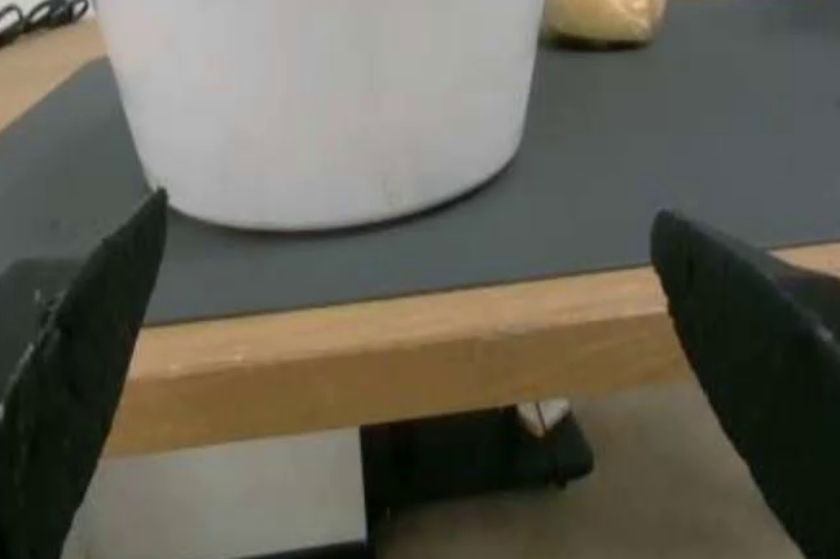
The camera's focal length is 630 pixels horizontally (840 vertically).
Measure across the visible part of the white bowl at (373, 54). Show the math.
Real span: about 17.5 cm
Opposite edges: (118, 81), (536, 38)
Span in pixels = sqrt((536 - 118)^2 + (81 - 38)^2) = 420 px
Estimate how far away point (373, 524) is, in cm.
116.5
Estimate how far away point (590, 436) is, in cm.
131.4
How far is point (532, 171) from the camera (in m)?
0.29
